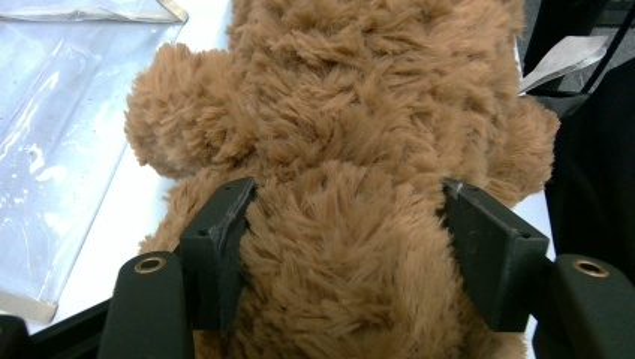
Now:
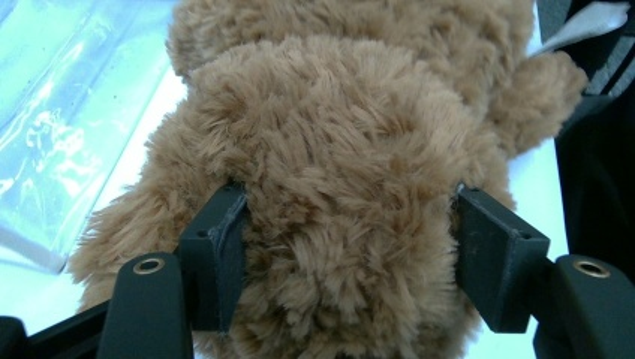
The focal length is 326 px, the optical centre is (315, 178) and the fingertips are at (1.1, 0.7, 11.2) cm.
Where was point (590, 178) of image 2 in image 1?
[570, 181]
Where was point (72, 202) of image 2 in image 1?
[59, 243]
